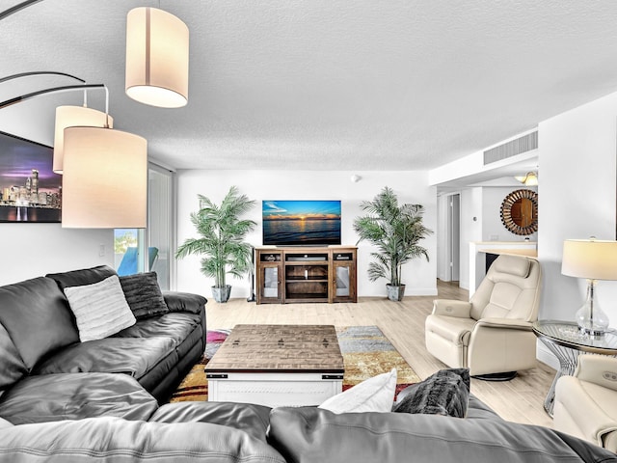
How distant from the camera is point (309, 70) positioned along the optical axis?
235cm

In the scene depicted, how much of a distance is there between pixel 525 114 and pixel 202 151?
3.87 metres

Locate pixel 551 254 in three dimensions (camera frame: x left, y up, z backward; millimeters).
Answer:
(-2329, -217, -3398)

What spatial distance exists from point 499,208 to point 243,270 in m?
5.11

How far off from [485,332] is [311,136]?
105 inches

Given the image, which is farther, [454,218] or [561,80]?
[454,218]

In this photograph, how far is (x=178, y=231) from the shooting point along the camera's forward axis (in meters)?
6.50

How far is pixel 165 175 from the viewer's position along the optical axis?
19.7 feet

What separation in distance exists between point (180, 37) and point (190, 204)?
18.0 feet

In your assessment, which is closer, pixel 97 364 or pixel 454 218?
pixel 97 364

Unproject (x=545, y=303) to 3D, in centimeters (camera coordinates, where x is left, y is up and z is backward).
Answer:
(-232, -70, -349)

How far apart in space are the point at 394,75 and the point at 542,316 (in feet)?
9.16

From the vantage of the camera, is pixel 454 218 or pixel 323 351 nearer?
pixel 323 351

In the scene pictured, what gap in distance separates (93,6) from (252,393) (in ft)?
7.37

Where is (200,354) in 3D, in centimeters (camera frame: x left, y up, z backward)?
(106, -120, -347)

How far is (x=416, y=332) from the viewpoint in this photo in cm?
445

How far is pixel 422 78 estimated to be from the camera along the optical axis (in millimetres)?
2484

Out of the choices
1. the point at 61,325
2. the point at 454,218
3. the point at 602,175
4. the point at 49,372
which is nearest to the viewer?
the point at 49,372

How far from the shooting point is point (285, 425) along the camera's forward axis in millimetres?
749

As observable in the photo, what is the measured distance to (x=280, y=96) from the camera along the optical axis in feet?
9.36

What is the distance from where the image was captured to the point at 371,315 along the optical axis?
5.27 metres

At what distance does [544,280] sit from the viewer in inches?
138

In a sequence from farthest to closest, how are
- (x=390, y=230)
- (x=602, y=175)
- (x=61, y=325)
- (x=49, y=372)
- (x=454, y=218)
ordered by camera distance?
(x=454, y=218)
(x=390, y=230)
(x=602, y=175)
(x=61, y=325)
(x=49, y=372)
